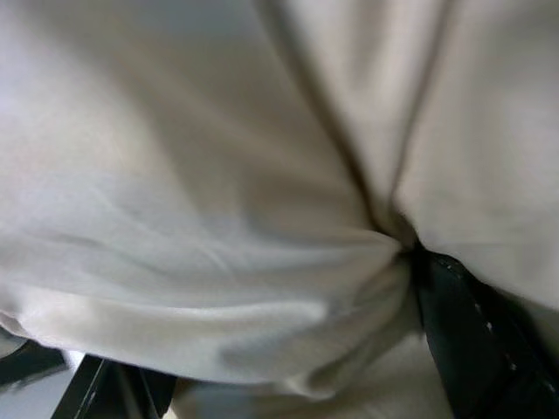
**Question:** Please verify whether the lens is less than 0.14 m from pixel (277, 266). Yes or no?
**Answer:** Yes.

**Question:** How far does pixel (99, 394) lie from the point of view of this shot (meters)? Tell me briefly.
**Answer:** Somewhere near 0.065 m.

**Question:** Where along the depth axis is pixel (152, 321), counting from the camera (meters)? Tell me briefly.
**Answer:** I'd say 0.066 m.

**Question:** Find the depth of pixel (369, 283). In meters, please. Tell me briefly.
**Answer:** Approximately 0.072 m.

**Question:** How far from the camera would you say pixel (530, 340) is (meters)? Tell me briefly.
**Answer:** About 0.069 m from the camera.

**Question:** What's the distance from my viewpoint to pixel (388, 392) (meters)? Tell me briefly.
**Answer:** Pixel (388, 392) sits about 0.089 m away.

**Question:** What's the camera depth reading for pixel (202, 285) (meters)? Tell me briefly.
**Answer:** Maybe 0.063 m.

